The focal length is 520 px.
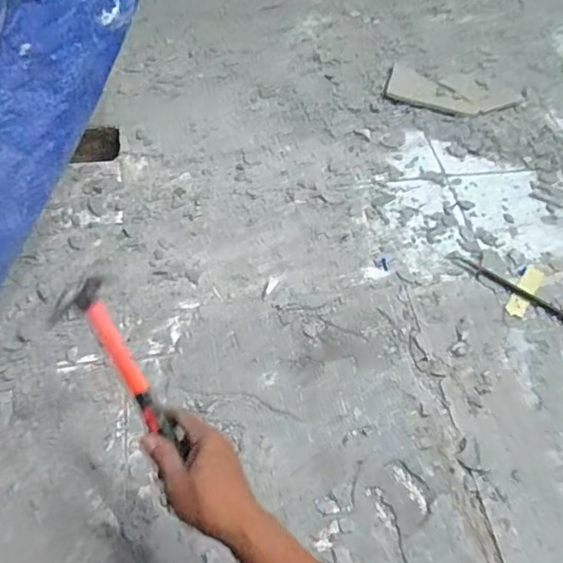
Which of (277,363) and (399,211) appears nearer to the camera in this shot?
(277,363)

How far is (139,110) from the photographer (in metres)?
1.036

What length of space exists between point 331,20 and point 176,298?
2.875ft

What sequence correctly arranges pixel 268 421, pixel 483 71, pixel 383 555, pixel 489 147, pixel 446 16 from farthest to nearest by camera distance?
pixel 446 16 → pixel 483 71 → pixel 489 147 → pixel 268 421 → pixel 383 555

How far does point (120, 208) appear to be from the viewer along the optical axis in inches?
35.37

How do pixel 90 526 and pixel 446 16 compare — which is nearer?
pixel 90 526

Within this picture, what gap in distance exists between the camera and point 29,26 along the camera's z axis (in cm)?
67.9

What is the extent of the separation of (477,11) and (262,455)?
4.120ft

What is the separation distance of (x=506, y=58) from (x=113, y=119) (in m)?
0.863

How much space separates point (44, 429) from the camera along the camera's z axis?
684 millimetres

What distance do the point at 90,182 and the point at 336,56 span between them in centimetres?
63.2

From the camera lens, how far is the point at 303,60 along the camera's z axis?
3.851 feet

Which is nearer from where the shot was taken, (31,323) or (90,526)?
(90,526)

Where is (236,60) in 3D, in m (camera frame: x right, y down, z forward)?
(-0.099, -0.486, 1.152)

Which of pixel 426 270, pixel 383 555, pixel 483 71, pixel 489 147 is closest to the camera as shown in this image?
pixel 383 555

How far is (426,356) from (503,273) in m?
0.217

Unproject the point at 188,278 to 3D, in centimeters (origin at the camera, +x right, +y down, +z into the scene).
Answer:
(-14.7, -0.4, 82.8)

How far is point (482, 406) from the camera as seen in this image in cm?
73.5

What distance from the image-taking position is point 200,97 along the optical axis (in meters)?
1.073

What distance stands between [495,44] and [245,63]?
1.899 feet

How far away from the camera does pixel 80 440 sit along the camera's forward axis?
681mm

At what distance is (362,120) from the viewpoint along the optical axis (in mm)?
1075

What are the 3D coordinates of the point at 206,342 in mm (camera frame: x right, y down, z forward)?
(-110, 89, 769)
